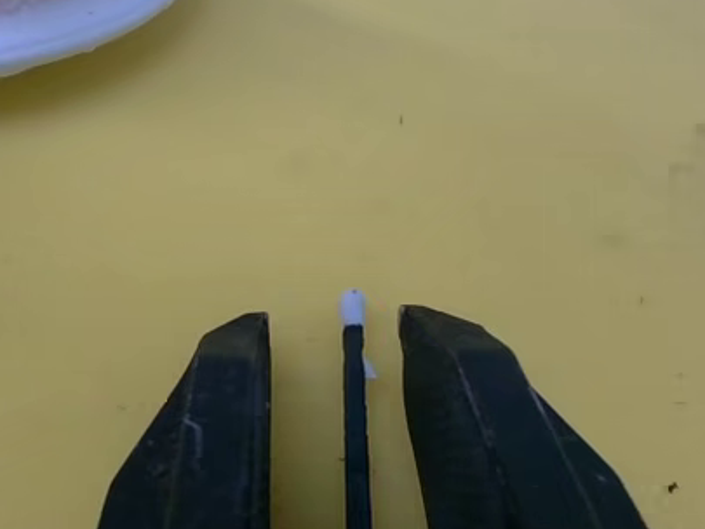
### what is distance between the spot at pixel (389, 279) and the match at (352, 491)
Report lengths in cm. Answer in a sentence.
I get 3.8 centimetres.

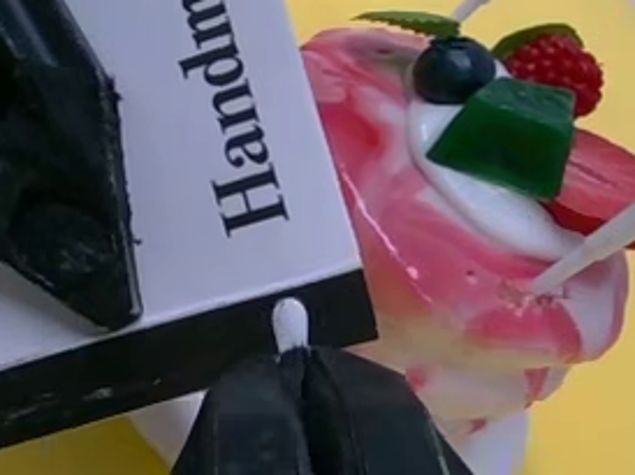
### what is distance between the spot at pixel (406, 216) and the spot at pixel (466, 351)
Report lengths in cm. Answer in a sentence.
I get 2.6 centimetres.

